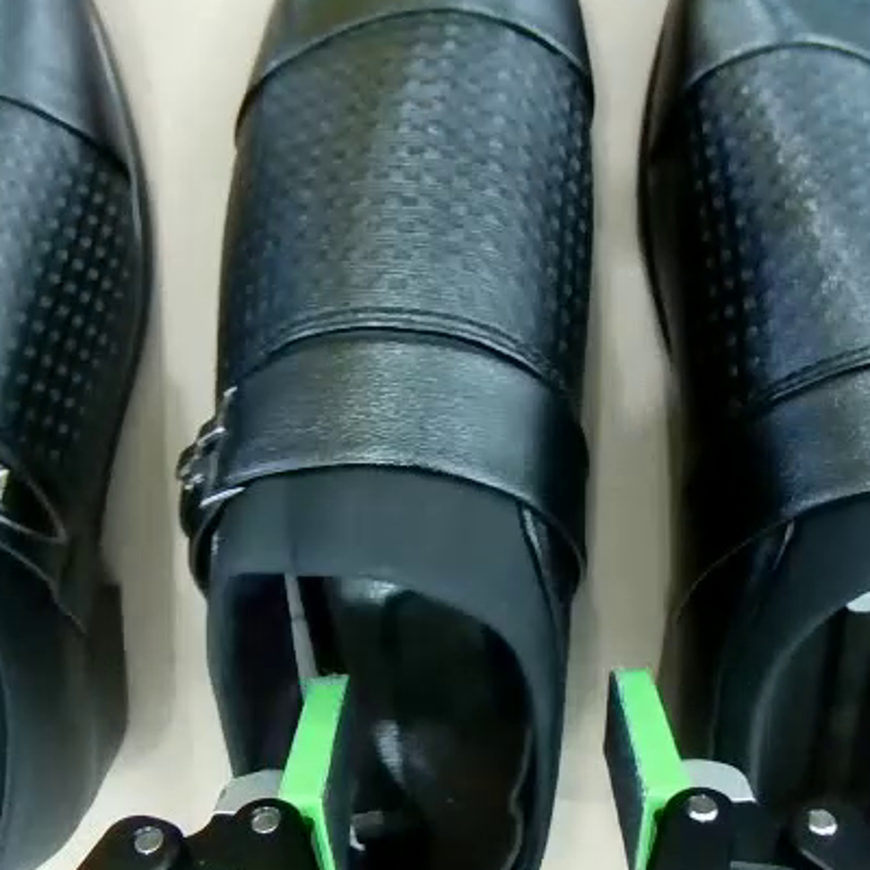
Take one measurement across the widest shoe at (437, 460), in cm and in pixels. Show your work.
Physical span ≈ 7.2 cm
Opposite edges: (188, 455), (586, 463)
Span in pixels = sqrt((586 - 188)^2 + (463 - 455)^2) = 398 px
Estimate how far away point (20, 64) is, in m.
0.149
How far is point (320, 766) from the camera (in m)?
0.110
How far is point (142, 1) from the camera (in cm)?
17.8
